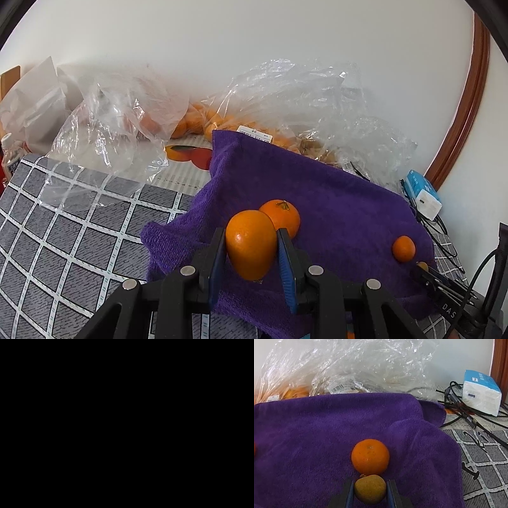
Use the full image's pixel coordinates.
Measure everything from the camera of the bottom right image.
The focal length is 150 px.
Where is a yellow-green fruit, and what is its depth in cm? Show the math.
Location: (369, 489)
Endpoints: (368, 475), (372, 504)
Apparent size = √((372 - 368)² + (504 - 475)²) = 29 px
Actual size ≈ 2.2 cm
Depth = focal length × actual size / apparent size = 150 × 2.2 / 29 = 11.4 cm
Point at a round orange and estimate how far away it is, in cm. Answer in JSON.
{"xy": [369, 456], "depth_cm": 14.3}
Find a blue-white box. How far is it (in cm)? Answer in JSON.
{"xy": [481, 394], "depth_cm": 22.5}
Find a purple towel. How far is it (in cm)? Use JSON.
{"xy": [309, 436], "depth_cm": 21.3}
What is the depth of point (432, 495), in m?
0.103
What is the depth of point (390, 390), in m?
0.259
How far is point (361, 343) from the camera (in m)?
0.253
